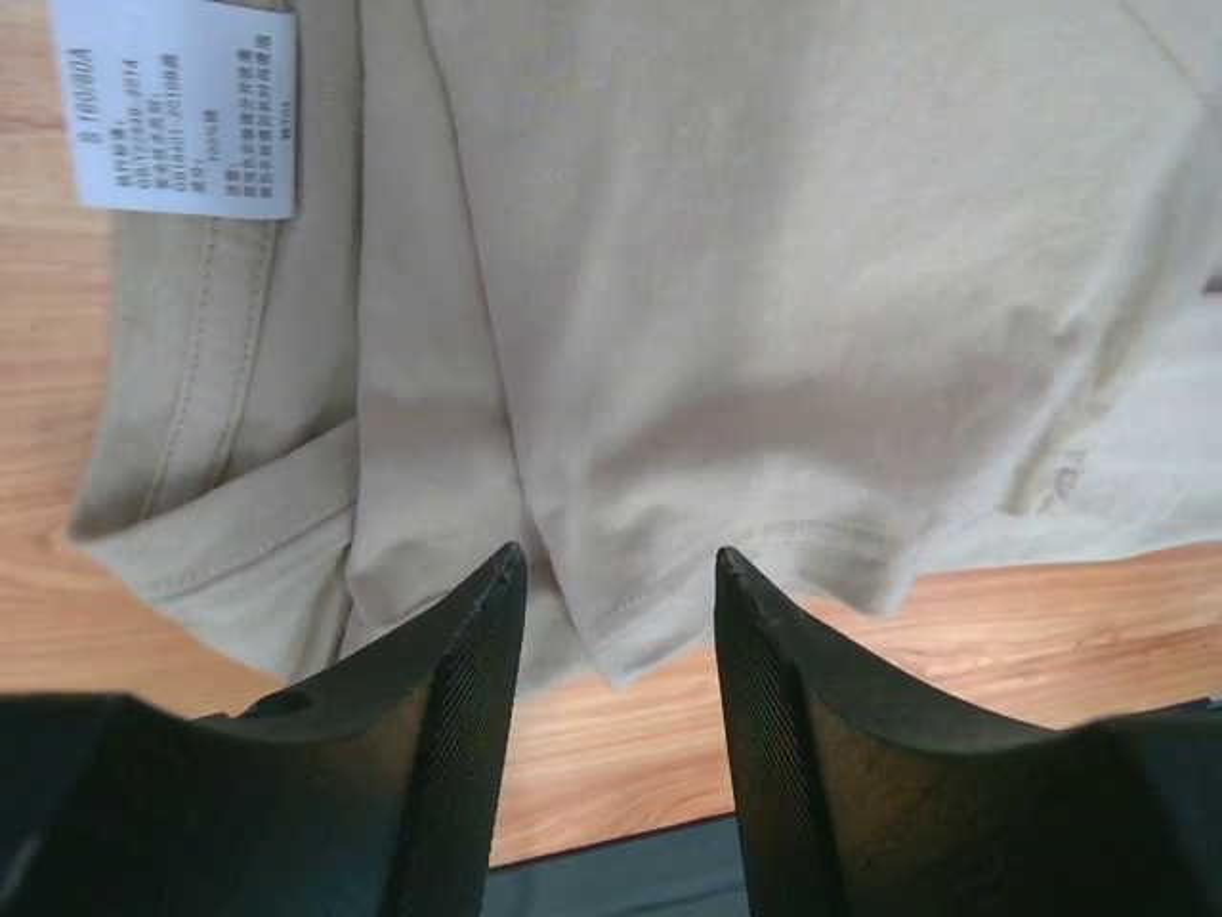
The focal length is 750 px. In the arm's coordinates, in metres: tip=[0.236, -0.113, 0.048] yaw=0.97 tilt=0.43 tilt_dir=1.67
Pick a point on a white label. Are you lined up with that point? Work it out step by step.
White label: pixel (176, 106)
Where the gripper would land: (577, 484)
Gap right in the picture ≈ -0.059 m
Gap up in the picture ≈ 0.083 m
Picture right, in the arm's axes = (cos(yaw), sin(yaw)) = (cos(0.97), sin(0.97)) = (0.565, 0.825)
Picture up, in the arm's axes = (-sin(yaw), cos(yaw)) = (-0.825, 0.565)
Move = gap right × picture right + gap up × picture up = -0.059 × (0.565, 0.825) + 0.083 × (-0.825, 0.565) = (-0.102, -0.002) m
Target = tip + move = (0.236, -0.113) + (-0.102, -0.002) = (0.134, -0.115) m
Distance to move = √((-0.102)² + (-0.002)²) = 0.102 m
Lined up (within 0.02 m)? 0.102 ≥ 0.02, so no
